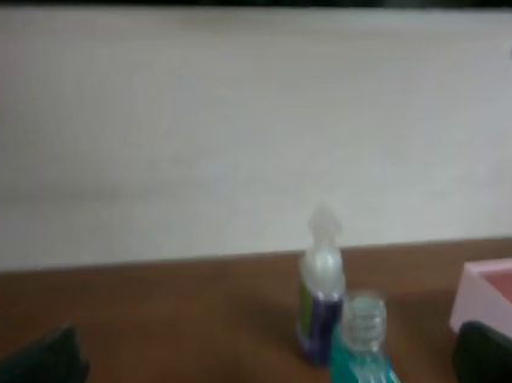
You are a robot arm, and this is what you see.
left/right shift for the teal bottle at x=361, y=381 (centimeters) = right: 6.2
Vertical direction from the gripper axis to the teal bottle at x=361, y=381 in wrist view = down
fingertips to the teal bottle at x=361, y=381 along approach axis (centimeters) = 12.0
